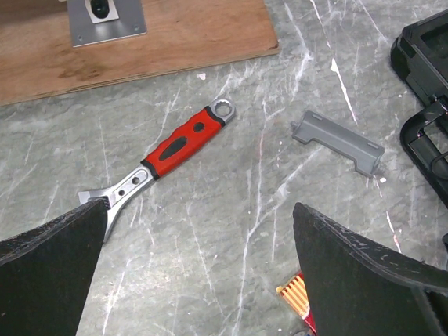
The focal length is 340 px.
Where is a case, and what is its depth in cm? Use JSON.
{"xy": [438, 44], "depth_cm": 42.7}
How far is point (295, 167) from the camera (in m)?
0.40
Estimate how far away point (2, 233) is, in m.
0.38
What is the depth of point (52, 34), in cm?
45.4
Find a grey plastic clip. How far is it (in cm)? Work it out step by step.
Location: (317, 128)
Endpoints: (300, 122), (378, 163)
Size in the image = √((378 − 300)² + (163 − 122)²) = 88 px
Actual size ≈ 10.4 cm
Depth = focal length × actual size ÷ size in the image = 340 × 10.4 ÷ 88 = 40.2 cm
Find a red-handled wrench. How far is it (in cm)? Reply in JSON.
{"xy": [189, 138], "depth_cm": 40.0}
